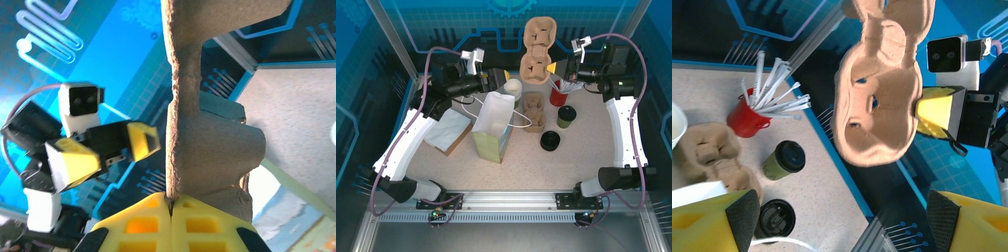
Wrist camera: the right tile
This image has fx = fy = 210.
What's the z-distance of the surface at x=997, y=68 from the camera? Give it in mm. No need to be exact. Number only. 273
Which has the larger distance to the camera, the surface at x=996, y=217 or the takeout coffee at x=783, y=159? takeout coffee at x=783, y=159
Distance, the surface at x=724, y=108 to the takeout coffee at x=783, y=159? Give it in mm. No need to be exact. Number only. 254
Range to the surface at x=724, y=108? Give it in mm. No need to be exact. Number only. 586
How far would I have to move to get from the surface at x=840, y=232 to the surface at x=722, y=228 in a straight line? Give it in mm. No need to be exact. Number only. 669
Under 2000 mm from the camera, the surface at x=863, y=209? yes
